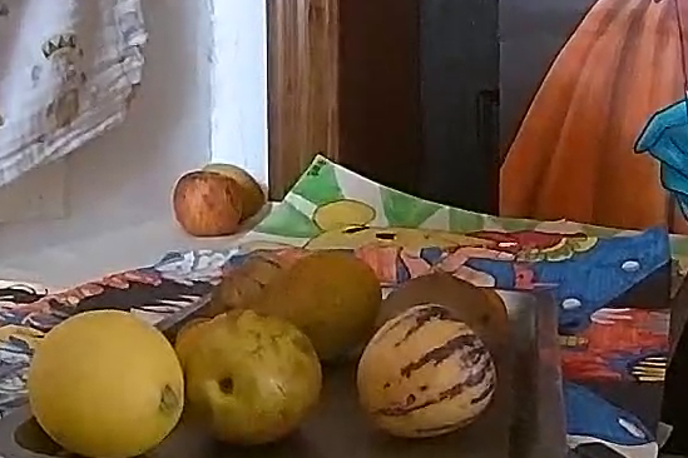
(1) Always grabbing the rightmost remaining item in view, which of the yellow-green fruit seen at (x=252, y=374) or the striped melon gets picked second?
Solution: the yellow-green fruit
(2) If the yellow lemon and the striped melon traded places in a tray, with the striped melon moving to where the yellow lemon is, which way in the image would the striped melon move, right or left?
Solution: left
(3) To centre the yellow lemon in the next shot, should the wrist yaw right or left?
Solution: left
